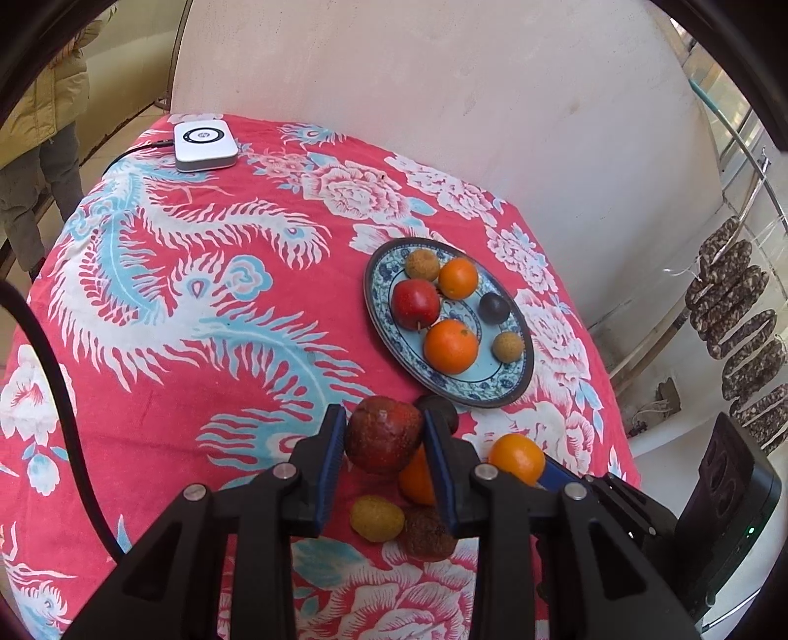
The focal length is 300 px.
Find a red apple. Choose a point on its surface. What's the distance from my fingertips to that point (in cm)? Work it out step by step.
Where the fingertips would meet: pixel (379, 415), depth: about 13.1 cm
Red apple: pixel (414, 299), depth: about 17.8 cm
Ahead = object depth - fingertip depth = 17.8 - 13.1 = 4.7 cm
Right of the fingertips: about 2.0 cm
Down from the fingertips: about -5.7 cm
Straight-line distance = sqrt(ahead^2 + right^2 + down^2) = sqrt(4.7^2 + 2.0^2 + (-5.7)^2) = 7.7 cm
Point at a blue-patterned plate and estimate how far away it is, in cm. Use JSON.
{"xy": [491, 383], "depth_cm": 20.0}
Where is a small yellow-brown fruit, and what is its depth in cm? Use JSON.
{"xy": [378, 521], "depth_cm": 11.2}
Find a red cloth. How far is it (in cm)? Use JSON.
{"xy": [201, 309], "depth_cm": 14.6}
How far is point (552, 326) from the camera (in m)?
0.299
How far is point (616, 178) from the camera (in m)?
0.399
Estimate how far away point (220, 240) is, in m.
0.173
